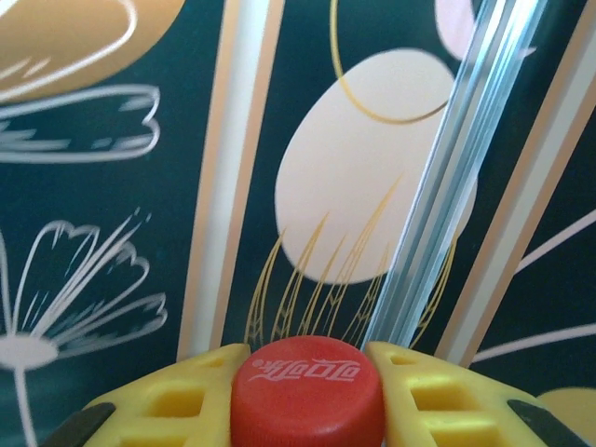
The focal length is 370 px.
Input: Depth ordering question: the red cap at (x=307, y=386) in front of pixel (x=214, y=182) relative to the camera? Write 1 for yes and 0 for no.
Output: 1
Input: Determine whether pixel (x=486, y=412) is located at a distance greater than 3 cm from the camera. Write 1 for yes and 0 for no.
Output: 1
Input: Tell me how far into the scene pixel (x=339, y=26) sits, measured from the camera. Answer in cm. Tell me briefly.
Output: The camera is separated from pixel (x=339, y=26) by 29.0 cm.
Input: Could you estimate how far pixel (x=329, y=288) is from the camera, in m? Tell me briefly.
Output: Measured from the camera, pixel (x=329, y=288) is 0.416 m away.
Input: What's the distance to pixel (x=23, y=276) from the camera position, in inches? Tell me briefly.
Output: From the viewpoint of this photo, pixel (x=23, y=276) is 9.8 in away.
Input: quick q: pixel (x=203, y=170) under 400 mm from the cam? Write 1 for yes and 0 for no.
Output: 1
